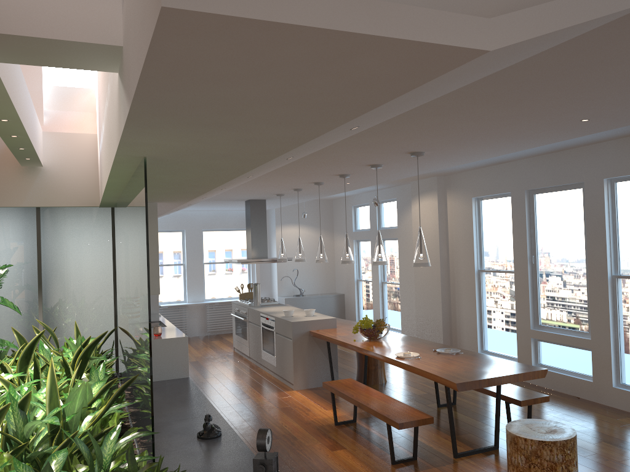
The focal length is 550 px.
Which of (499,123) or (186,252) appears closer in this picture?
(499,123)

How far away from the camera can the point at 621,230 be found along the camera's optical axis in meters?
5.54

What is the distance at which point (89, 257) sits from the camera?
617 centimetres

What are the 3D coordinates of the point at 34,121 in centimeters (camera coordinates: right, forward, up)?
(-257, 500, 105)

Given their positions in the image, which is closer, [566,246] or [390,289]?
[566,246]

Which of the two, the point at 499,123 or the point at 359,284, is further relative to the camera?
the point at 359,284

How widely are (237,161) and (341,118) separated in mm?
1178

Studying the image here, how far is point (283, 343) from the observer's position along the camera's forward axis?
22.7 ft

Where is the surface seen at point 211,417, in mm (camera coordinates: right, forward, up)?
(-781, 4110, -1370)

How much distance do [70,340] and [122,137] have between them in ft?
11.9

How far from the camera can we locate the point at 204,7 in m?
1.19

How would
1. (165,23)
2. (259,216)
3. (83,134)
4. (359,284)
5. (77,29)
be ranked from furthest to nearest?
(359,284) > (259,216) > (83,134) > (77,29) > (165,23)

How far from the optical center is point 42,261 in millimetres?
5976

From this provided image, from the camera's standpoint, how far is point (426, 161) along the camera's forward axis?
526 centimetres

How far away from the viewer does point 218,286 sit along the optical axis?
1129 centimetres

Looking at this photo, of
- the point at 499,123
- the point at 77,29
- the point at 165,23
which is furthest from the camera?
the point at 499,123

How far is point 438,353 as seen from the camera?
5073mm

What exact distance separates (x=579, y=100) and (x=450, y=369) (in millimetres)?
2327

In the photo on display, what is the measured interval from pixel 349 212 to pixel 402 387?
4949 millimetres

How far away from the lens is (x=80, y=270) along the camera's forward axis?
6.12 meters

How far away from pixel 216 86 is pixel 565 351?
18.8ft

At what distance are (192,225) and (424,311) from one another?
16.7 feet

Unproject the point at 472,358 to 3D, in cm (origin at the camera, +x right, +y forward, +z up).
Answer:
(139, 481, -108)
